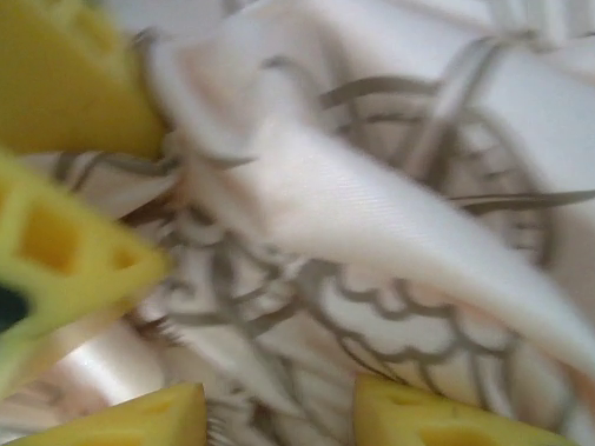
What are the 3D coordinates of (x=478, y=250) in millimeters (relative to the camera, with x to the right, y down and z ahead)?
(29, 4, 75)

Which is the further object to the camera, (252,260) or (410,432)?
(252,260)

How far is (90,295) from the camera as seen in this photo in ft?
0.219

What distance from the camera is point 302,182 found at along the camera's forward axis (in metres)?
0.082

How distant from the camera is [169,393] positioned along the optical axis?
8.2cm

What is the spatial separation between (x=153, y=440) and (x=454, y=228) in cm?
5.7

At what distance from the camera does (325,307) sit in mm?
88

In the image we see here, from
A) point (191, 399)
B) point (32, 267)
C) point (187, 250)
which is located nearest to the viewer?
point (32, 267)

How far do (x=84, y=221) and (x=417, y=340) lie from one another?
6.0 cm

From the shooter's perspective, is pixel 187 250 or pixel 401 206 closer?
pixel 401 206

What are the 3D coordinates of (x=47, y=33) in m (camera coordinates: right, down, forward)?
(-0.048, -0.037, 0.087)

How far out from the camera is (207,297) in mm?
99

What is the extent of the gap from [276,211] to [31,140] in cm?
6.3

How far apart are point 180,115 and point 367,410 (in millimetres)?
69

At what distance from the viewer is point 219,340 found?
0.097m

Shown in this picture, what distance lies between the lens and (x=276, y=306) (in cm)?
9.5

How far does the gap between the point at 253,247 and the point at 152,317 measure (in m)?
0.029

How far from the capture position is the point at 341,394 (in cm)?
9.4

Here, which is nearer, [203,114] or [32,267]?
[32,267]

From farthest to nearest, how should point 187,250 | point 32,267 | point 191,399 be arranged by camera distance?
point 187,250 > point 191,399 > point 32,267

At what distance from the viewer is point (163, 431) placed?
6.9 centimetres

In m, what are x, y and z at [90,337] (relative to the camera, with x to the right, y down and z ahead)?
(-0.039, 0.022, 0.085)

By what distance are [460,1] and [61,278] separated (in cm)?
10.5
